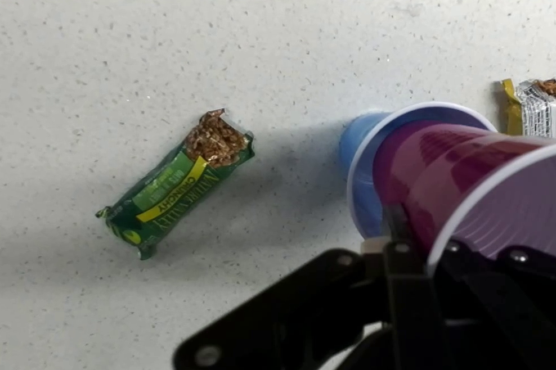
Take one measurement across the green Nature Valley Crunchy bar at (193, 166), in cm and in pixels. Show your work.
Physical size ~ 12.0 cm
Endpoints: (119, 238), (235, 126)
Size in the image = sqrt((235 - 119)**2 + (238 - 126)**2) = 161 px
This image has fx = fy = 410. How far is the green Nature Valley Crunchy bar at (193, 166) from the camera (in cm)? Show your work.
Depth = focal length * physical size / size in the image = 410 * 12.0 / 161 = 30.6 cm
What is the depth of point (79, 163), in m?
0.305
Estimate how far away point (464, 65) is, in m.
0.327
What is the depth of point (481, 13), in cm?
31.8
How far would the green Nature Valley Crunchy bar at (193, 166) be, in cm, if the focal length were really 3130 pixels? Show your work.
Depth = focal length * physical size / size in the image = 3130 * 12.0 / 161 = 233.3 cm
